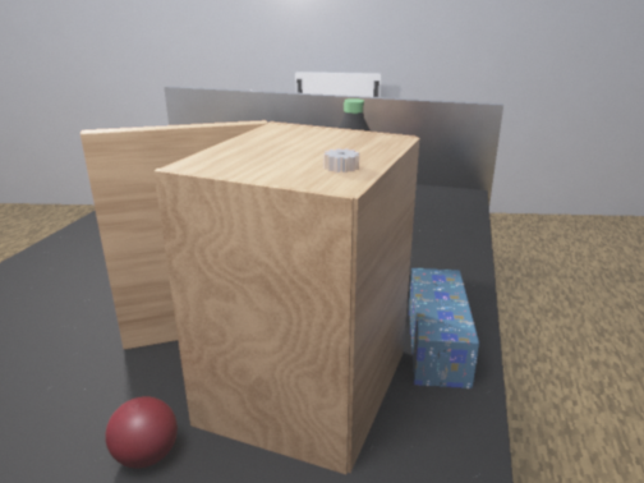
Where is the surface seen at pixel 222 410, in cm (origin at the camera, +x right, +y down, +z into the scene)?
(-10.9, 18.7, 58.2)

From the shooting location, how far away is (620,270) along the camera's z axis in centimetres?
247.3

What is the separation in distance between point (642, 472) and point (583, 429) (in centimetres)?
18.4

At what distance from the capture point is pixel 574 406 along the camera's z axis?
1.64 m

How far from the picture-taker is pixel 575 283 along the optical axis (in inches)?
93.02

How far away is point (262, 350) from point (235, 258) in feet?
0.33

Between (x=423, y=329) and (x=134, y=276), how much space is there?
0.39 meters

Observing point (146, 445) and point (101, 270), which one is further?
point (101, 270)

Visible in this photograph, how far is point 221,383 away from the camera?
0.56m

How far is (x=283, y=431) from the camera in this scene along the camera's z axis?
0.56 metres

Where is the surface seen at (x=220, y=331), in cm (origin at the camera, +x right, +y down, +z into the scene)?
(-10.3, 9.2, 53.4)

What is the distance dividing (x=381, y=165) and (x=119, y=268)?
392mm

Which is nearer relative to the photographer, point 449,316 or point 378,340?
point 378,340

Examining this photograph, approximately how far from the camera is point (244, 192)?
0.46 meters

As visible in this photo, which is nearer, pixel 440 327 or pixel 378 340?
pixel 378 340

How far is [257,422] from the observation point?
0.57 metres

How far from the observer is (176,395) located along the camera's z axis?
66.1 centimetres
